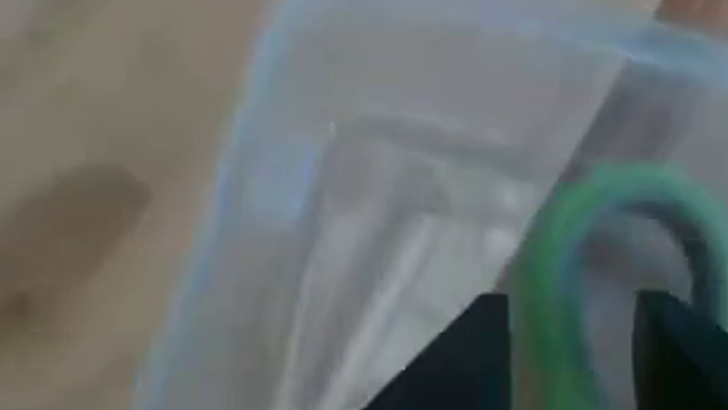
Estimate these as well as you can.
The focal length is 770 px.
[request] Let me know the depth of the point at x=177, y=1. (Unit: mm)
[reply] around 152mm
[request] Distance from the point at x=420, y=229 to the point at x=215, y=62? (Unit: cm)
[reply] around 4.9cm
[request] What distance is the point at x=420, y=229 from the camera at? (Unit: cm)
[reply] around 13.7cm
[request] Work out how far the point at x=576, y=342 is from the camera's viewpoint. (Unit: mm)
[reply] around 126mm
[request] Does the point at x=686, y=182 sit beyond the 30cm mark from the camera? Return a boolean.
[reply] false
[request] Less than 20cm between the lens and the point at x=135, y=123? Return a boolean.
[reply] true
